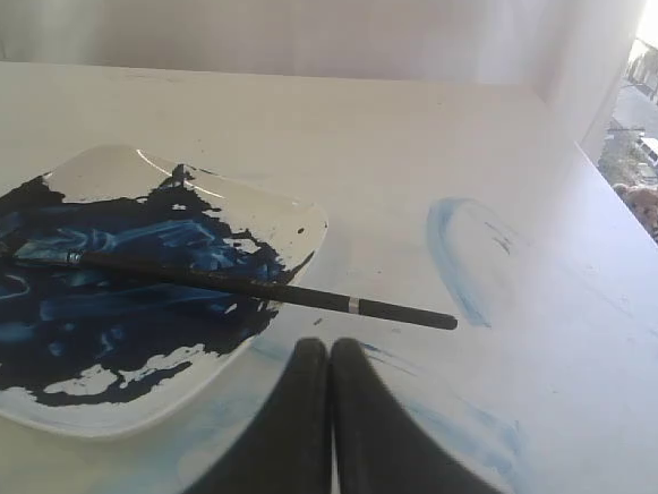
[request] From fingertips to the dish seen at (94,422), what's the distance?
[reply] 19.5 cm
[request] If the gripper were to line up with the brush seen at (264,288), would it shift left or right?
[reply] left
[request] Along the direction of approach, how far does the brush seen at (264,288) lie ahead of the tips?
[reply] 21.1 cm
